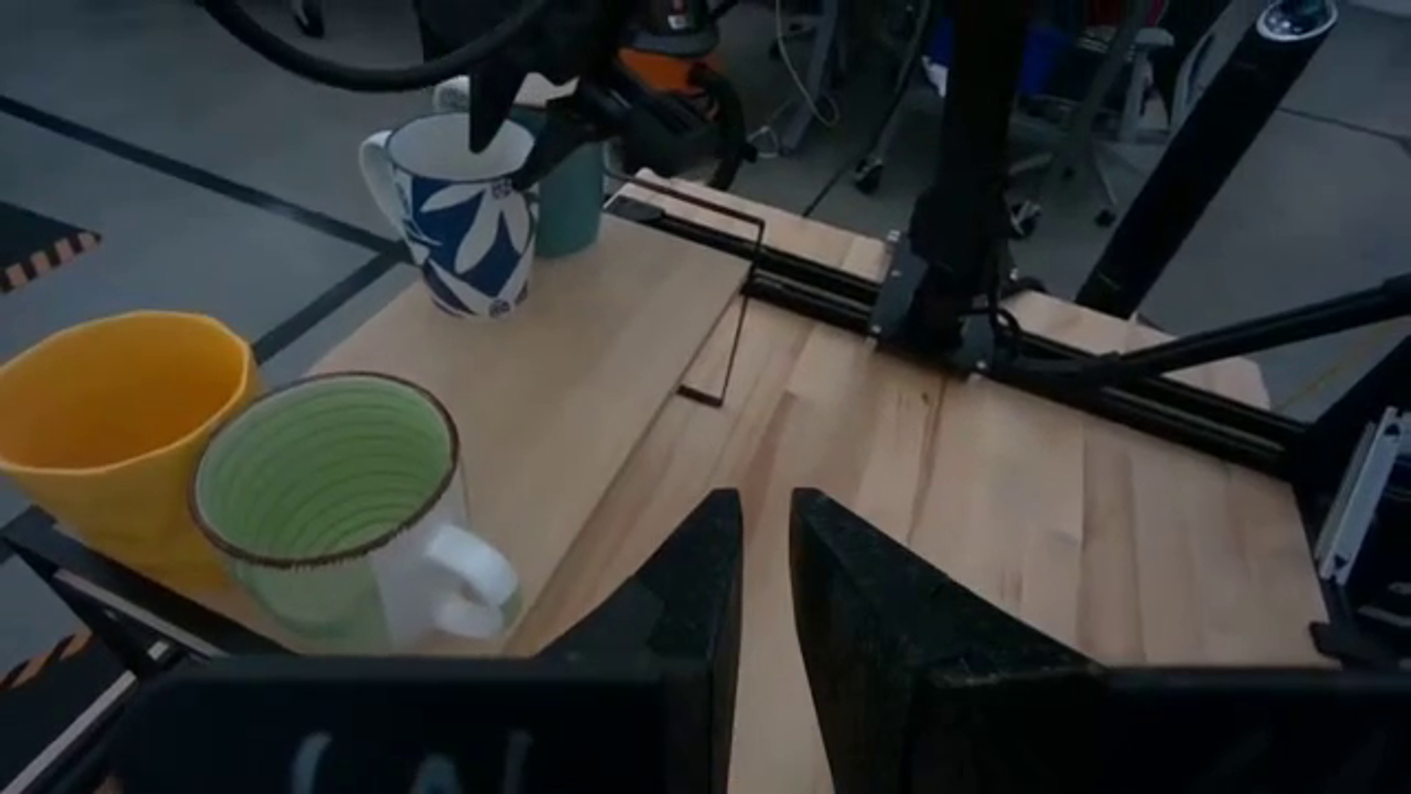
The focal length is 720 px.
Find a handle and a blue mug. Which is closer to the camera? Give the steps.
Handle: pixel (492, 614), depth ≈ 27.2 cm
Blue mug: pixel (464, 219), depth ≈ 39.6 cm
Compare the depths: 27.2 < 39.6
Closer to the camera: handle
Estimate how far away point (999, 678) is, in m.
0.056
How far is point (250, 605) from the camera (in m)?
0.294
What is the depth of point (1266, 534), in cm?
61.9
